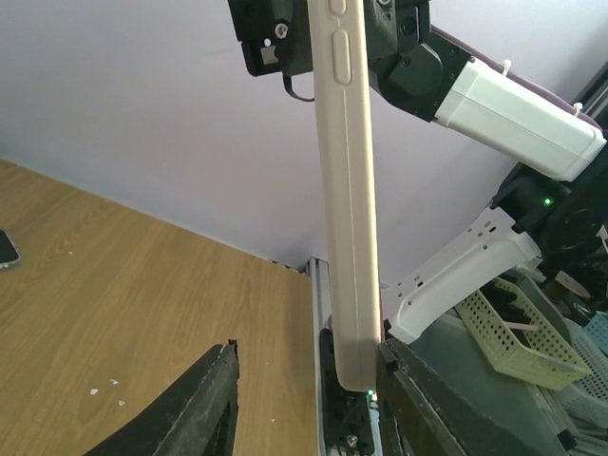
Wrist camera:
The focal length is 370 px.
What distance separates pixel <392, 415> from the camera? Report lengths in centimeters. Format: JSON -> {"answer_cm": 8.1}
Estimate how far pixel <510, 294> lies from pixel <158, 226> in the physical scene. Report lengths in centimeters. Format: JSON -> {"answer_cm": 88.1}
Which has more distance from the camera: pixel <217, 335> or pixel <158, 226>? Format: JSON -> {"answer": "pixel <158, 226>"}
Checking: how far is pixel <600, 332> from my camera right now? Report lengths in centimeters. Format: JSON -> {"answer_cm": 117.5}
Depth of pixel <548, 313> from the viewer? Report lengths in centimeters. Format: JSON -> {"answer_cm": 90.7}
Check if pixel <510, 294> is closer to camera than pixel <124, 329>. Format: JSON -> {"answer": false}
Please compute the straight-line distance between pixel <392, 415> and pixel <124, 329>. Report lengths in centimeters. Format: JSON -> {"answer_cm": 47.3}
